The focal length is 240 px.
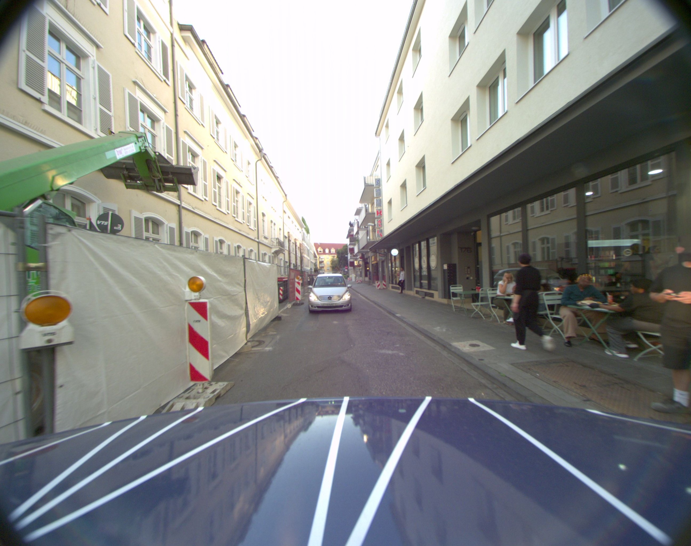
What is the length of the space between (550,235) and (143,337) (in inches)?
426

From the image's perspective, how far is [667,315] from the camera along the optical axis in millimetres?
2156

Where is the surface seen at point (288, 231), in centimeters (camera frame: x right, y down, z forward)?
(-941, -707, 3902)

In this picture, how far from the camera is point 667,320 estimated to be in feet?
7.31

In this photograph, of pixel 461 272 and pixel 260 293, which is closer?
pixel 260 293

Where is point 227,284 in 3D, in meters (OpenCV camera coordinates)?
(-2.13, 0.16, 4.34)

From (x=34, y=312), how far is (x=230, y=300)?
2826 millimetres

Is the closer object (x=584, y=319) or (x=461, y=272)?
(x=584, y=319)

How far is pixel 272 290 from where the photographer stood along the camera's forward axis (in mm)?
7593

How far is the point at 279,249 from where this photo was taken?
27.4 meters

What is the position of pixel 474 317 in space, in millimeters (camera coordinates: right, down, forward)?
(3772, 1246, 7185)

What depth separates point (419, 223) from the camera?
974 cm

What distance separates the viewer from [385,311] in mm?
10249

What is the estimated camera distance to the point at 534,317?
13.0 ft

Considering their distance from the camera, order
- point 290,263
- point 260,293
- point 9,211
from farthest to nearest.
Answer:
point 290,263 → point 260,293 → point 9,211

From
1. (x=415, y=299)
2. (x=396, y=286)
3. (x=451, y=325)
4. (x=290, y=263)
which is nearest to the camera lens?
(x=451, y=325)

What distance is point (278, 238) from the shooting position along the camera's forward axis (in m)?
31.2

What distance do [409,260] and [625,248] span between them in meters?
9.62

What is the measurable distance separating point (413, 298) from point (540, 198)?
9.03 metres

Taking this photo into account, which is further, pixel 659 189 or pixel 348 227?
pixel 348 227

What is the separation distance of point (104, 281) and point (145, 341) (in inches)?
30.5

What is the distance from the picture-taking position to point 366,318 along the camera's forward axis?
9123 millimetres

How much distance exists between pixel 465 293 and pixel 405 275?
5865mm
